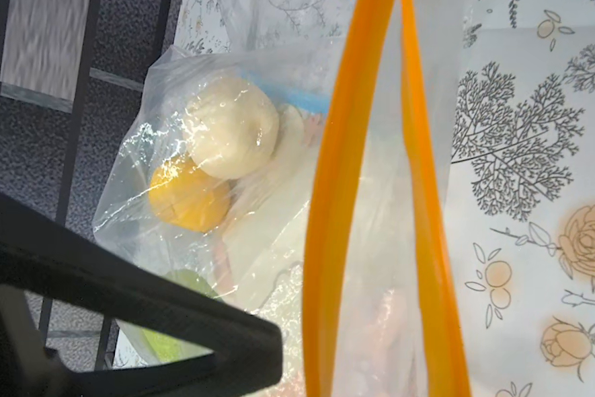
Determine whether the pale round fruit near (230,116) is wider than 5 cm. Yes
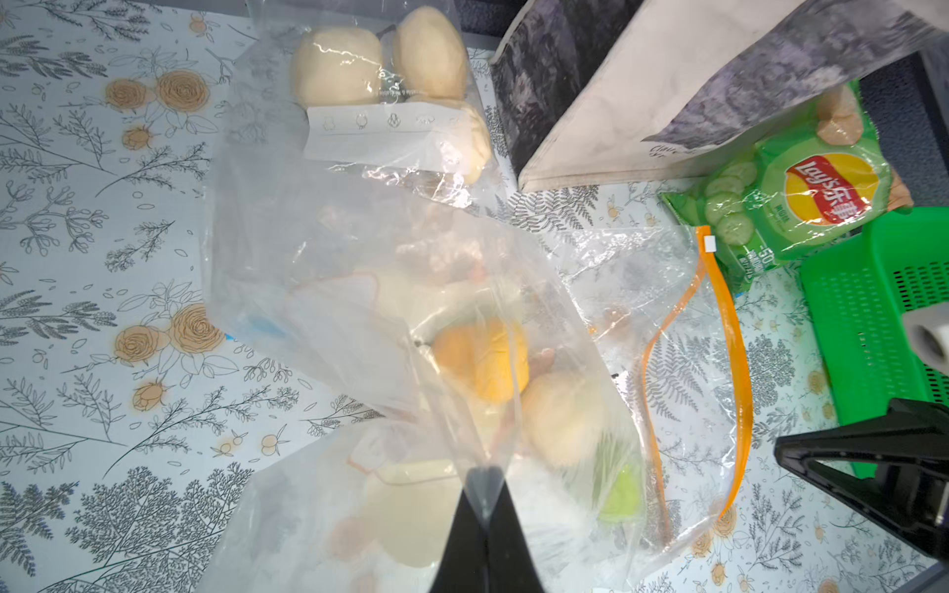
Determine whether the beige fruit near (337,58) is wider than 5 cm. Yes
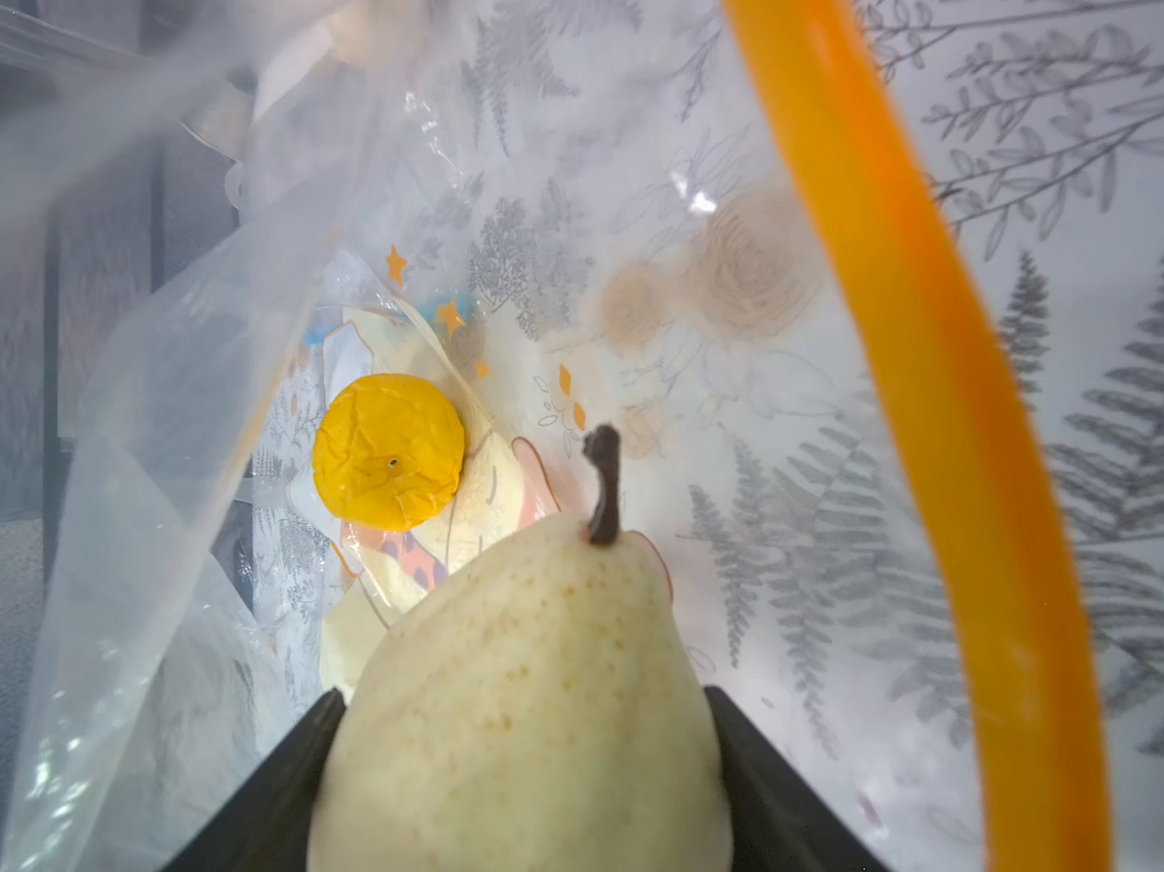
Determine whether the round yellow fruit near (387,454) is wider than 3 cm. Yes
